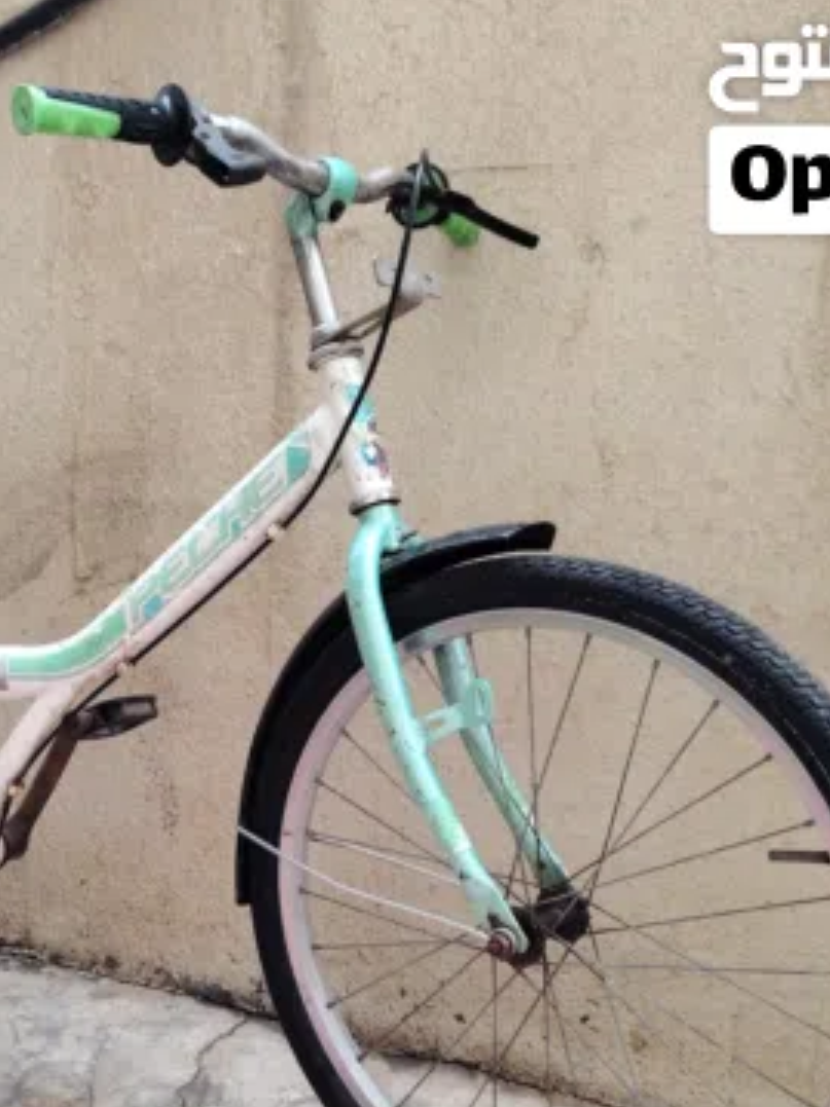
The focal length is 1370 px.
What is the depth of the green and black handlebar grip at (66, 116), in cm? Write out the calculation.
Opposite edges: (11, 109), (120, 116)
Real size ≈ 7.6 cm
Apparent size = √((120 - 11)² + (116 - 109)²) = 109 px
Depth = focal length · real size / apparent size = 1370 · 7.6 / 109 = 95.5 cm
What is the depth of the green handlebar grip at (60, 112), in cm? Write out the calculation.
Opposite edges: (11, 110), (121, 117)
Real size ≈ 7.7 cm
Apparent size = √((121 - 11)² + (117 - 110)²) = 110 px
Depth = focal length · real size / apparent size = 1370 · 7.7 / 110 = 95.9 cm
